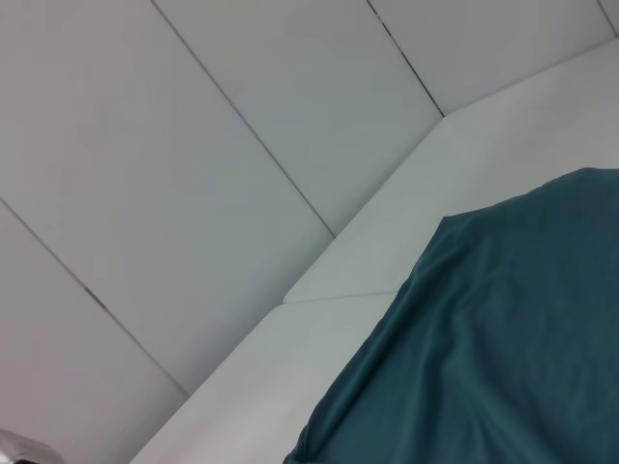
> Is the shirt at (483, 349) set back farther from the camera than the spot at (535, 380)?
yes
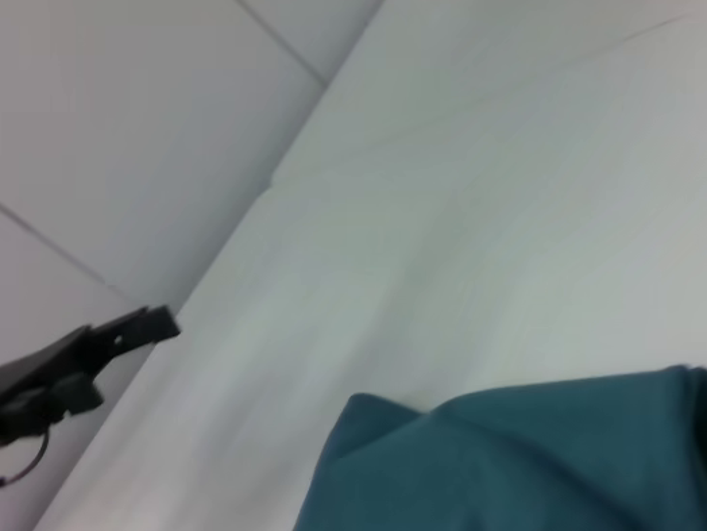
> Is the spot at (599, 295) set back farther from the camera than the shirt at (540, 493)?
yes
